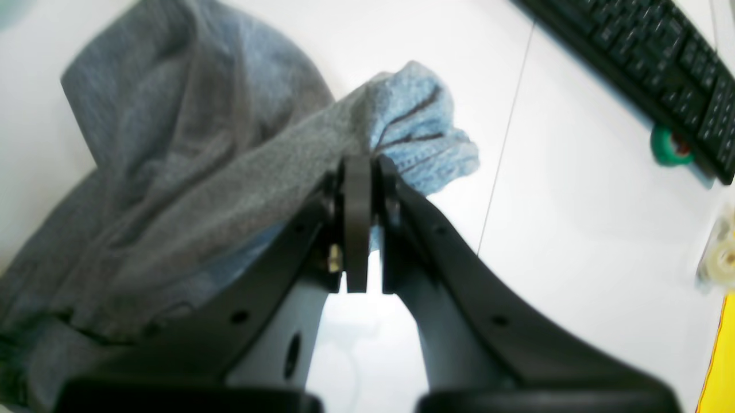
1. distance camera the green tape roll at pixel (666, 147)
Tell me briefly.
It's 0.337 m away.
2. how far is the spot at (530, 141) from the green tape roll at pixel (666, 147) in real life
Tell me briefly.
Best guess: 0.158 m.
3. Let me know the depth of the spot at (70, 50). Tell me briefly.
It's 0.256 m away.
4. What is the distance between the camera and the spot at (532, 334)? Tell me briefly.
The depth is 0.053 m.
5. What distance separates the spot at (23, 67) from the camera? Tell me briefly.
The spot at (23, 67) sits about 0.249 m away.
